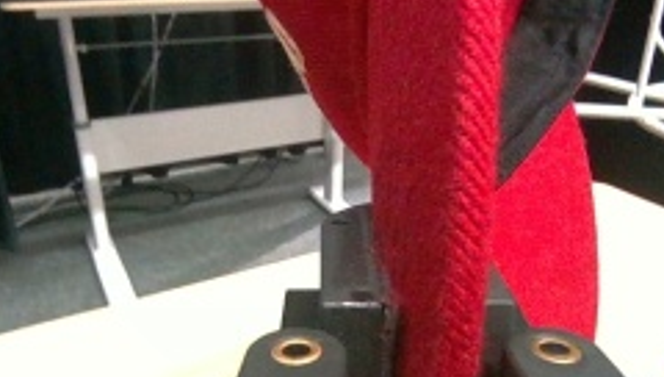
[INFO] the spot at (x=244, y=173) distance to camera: 7.4 ft
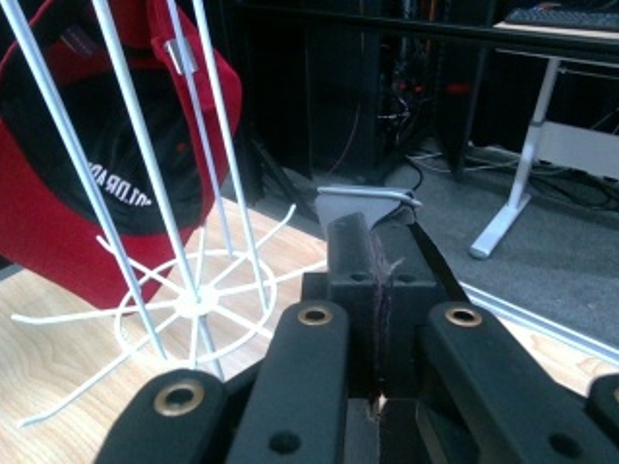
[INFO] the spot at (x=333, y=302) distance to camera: 0.3 ft
